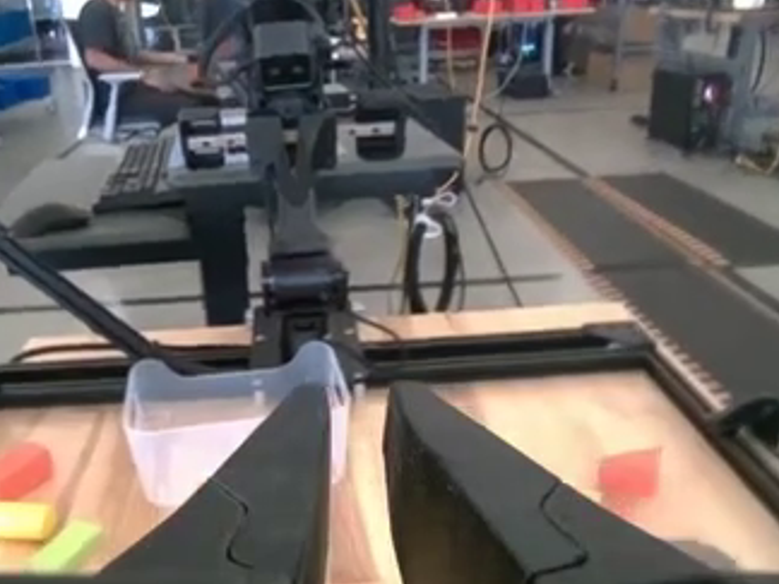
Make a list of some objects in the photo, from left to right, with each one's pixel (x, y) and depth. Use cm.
1. black computer mouse: [51, 217], 119.0 cm
2. green block: [75, 541], 61.8 cm
3. black keyboard: [138, 181], 132.1 cm
4. clear plastic bin: [179, 431], 64.3 cm
5. black floor mat: [609, 239], 350.6 cm
6. red block: [623, 477], 65.0 cm

